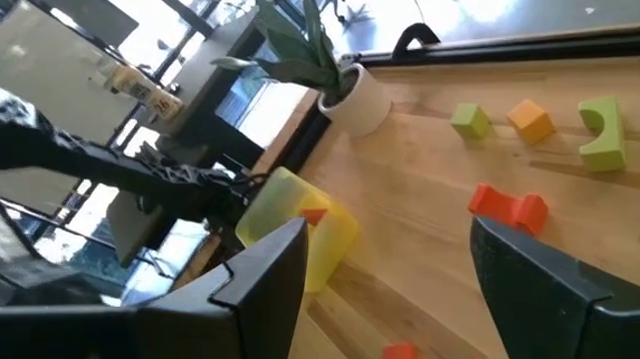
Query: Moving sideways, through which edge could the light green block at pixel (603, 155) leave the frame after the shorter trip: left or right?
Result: right
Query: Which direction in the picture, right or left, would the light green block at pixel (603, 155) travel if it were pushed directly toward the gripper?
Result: left
